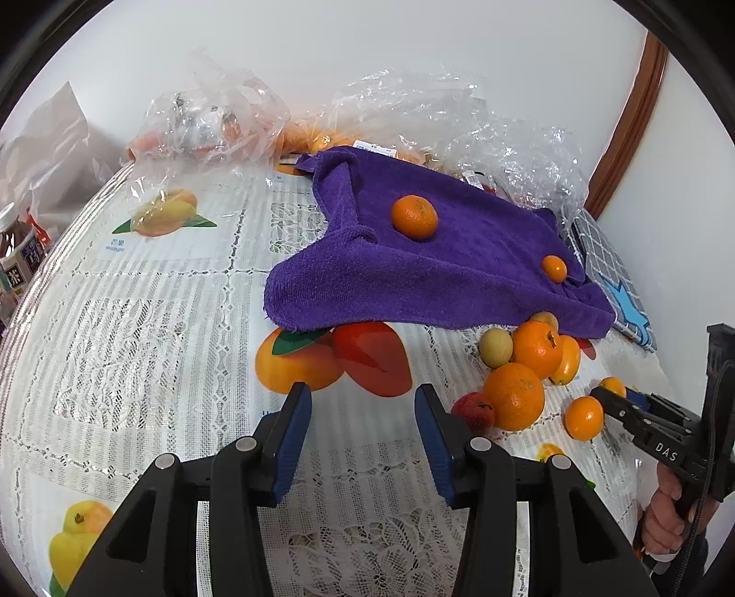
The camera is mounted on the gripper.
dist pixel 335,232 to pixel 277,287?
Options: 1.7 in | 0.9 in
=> 1.7 in
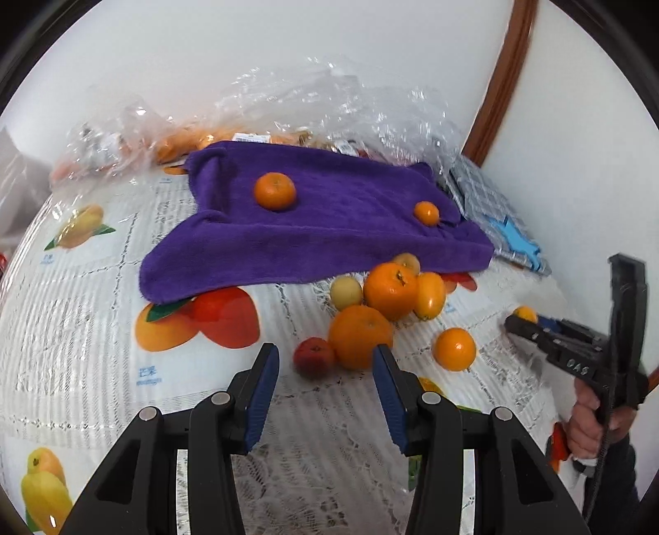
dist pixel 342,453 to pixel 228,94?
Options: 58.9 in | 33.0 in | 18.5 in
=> 18.5 in
